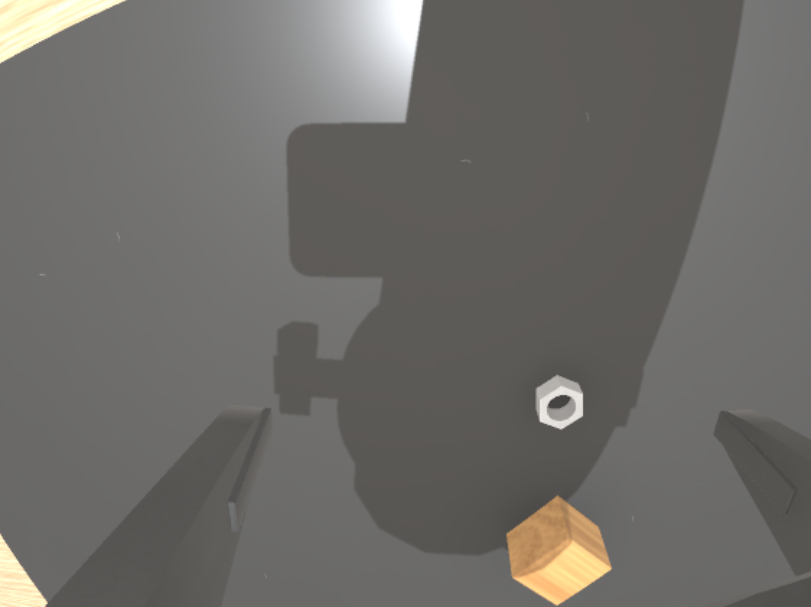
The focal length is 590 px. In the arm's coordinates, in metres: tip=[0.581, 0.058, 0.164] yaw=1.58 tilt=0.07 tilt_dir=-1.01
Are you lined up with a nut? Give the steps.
Nut: at (567, 410)
Spot straight below the gripper: (477, 278)
Gap right in the image ≈ 0.039 m
Gap up in the image ≈ -0.048 m
Image right, in the arm's axes = (cos(yaw), sin(yaw)) = (cos(1.58), sin(1.58)) = (-0.009, 1.000)
Image up, in the arm's axes = (-sin(yaw), cos(yaw)) = (-1.000, -0.009)
Move = gap right × image right + gap up × image up = 0.039 × (-0.009, 1.000) + (-0.048) × (-1.000, -0.009) = (0.048, 0.039) m
Target = tip + move = (0.581, 0.058) + (0.048, 0.039) = (0.629, 0.097) m
Length of the move = √(0.048² + 0.039²) = 0.062 m
Lined up (within 0.02 m)? 0.062 ≥ 0.02, so no
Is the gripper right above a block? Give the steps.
Block: at (557, 551)
Spot straight below the gripper: (477, 278)
Gap right in the image ≈ 0.040 m
Gap up in the image ≈ -0.096 m
Image right, in the arm's axes = (cos(yaw), sin(yaw)) = (cos(1.58), sin(1.58)) = (-0.009, 1.000)
Image up, in the arm's axes = (-sin(yaw), cos(yaw)) = (-1.000, -0.009)
Move = gap right × image right + gap up × image up = 0.040 × (-0.009, 1.000) + (-0.096) × (-1.000, -0.009) = (0.096, 0.041) m
Target = tip + move = (0.581, 0.058) + (0.096, 0.041) = (0.677, 0.099) m
Length of the move = √(0.096² + 0.041²) = 0.104 m
Lined up (within 0.02 m)? 0.104 ≥ 0.02, so no
